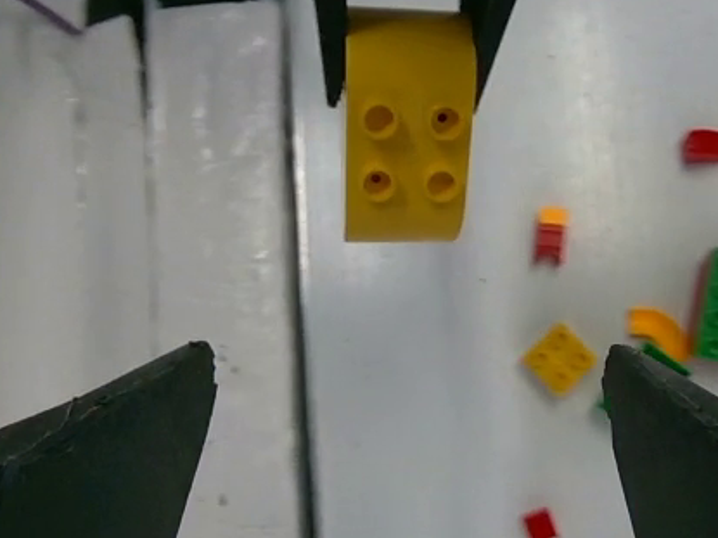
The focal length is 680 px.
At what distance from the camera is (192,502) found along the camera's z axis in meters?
0.430

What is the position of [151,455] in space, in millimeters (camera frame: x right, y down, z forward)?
(-36, 32, 121)

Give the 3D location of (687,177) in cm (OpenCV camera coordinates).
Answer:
(20.0, -5.6, 39.5)

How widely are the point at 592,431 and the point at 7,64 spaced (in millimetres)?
472

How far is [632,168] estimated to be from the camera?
0.403 meters

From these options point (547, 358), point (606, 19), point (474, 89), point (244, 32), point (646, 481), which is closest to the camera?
point (646, 481)

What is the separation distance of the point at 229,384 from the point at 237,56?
0.704 ft

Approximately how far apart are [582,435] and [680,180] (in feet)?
0.542

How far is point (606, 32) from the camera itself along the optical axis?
41.7 centimetres

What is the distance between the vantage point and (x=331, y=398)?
0.424 metres

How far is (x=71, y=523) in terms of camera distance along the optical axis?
9.6cm

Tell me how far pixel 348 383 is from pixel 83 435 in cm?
32.8

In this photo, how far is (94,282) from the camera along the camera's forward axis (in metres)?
0.474

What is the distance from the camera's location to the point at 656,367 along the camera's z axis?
0.395 feet

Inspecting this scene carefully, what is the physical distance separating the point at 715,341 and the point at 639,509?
0.274m

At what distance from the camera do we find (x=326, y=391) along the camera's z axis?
42.6 centimetres

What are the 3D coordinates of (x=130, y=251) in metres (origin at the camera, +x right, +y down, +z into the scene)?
(-0.150, -0.011, 0.468)

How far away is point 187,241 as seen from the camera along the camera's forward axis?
453mm

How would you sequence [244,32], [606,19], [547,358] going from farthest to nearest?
[244,32], [606,19], [547,358]

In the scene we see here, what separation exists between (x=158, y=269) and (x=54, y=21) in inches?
7.96

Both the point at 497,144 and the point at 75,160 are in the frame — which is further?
the point at 75,160

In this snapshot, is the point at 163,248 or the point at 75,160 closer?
the point at 163,248

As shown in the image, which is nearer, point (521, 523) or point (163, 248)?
point (521, 523)
